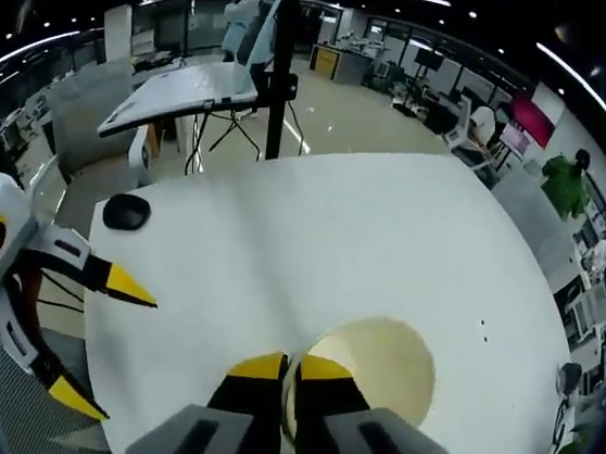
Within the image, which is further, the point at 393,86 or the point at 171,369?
the point at 393,86

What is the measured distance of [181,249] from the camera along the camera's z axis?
293 mm

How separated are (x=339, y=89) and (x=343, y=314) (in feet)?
13.65

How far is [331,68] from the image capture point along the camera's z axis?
360.6 centimetres

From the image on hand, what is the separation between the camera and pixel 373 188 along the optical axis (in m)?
0.47

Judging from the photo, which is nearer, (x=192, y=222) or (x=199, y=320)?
(x=199, y=320)

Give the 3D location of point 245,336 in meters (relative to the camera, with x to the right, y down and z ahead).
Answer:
(-0.065, 0.127, 0.239)

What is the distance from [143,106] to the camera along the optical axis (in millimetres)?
277

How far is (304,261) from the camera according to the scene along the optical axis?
323 mm

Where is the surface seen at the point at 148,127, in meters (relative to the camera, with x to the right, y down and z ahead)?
(-0.629, -0.431, 0.725)

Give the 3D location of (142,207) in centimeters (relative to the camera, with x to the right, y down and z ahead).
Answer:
(-25.6, -3.6, 30.3)

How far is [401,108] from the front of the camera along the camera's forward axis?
11.176 feet

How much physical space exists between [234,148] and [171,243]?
1.63 meters

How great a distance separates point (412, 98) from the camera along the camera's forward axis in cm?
361.2

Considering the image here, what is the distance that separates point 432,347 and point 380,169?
41.5 centimetres

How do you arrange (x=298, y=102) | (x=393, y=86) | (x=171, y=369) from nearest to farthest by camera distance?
(x=171, y=369), (x=298, y=102), (x=393, y=86)

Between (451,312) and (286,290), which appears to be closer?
(286,290)

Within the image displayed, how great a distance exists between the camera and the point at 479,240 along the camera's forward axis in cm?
46.8

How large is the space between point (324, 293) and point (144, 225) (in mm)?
297

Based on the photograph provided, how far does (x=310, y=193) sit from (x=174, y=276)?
0.885 ft

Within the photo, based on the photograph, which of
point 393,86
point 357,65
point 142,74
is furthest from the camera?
point 393,86

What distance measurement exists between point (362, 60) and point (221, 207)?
4725 millimetres

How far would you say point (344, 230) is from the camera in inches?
14.84
